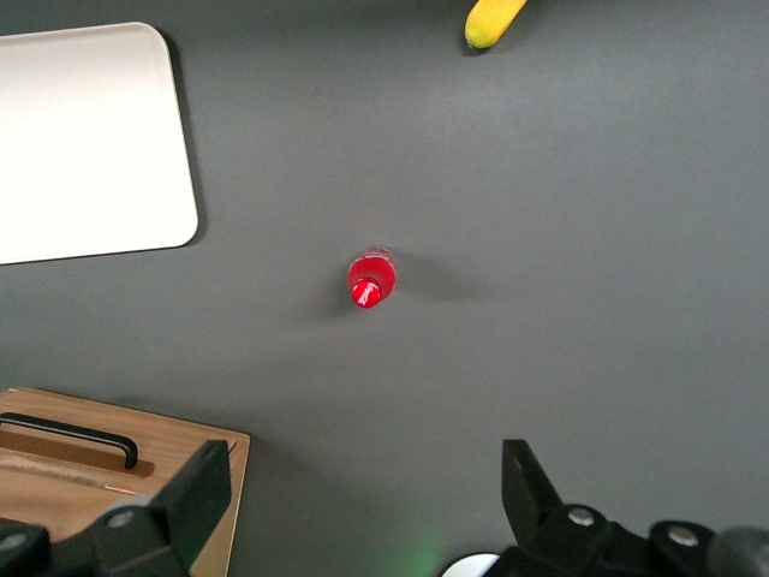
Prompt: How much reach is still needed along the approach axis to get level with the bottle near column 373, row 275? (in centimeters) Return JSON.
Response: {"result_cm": 31.4}

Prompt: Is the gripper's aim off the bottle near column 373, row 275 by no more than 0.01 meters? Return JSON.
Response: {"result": false}

